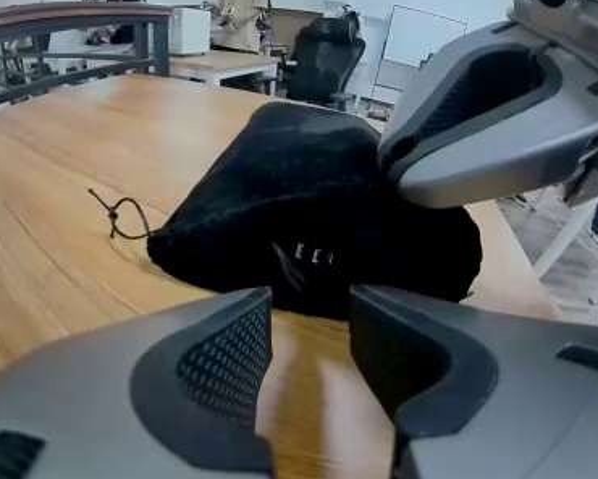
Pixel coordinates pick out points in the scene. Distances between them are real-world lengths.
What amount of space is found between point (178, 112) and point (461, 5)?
14.557 ft

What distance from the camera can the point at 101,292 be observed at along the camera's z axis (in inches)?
5.67

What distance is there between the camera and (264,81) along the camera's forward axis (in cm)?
140.8

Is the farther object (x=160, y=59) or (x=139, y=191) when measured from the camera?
(x=160, y=59)

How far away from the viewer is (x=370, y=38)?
2.873m

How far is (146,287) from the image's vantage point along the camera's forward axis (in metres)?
0.155

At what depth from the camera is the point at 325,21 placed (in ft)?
4.020

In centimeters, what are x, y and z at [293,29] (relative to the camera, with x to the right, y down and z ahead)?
(-12.2, -354.2, 317.9)

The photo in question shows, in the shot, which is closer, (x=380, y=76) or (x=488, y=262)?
(x=488, y=262)

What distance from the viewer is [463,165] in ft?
0.231

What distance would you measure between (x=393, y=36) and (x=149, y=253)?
4240mm

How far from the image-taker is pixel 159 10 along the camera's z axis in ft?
1.955

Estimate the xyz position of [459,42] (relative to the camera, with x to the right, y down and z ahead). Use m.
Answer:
(0.086, -0.097, 0.085)

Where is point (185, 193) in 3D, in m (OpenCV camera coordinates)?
(-0.113, -0.041, 0.228)

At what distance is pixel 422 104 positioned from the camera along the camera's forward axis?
0.281 ft

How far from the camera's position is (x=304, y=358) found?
0.144m

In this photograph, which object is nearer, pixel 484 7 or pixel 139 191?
pixel 139 191

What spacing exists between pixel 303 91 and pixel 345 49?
42.9 cm

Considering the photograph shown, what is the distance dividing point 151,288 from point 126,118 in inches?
13.62

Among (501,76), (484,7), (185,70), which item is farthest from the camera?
(484,7)

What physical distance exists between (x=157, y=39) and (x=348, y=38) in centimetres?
119.3

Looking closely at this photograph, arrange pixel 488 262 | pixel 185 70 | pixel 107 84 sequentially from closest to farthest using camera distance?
pixel 488 262 → pixel 107 84 → pixel 185 70

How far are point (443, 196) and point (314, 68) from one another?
178.6 cm
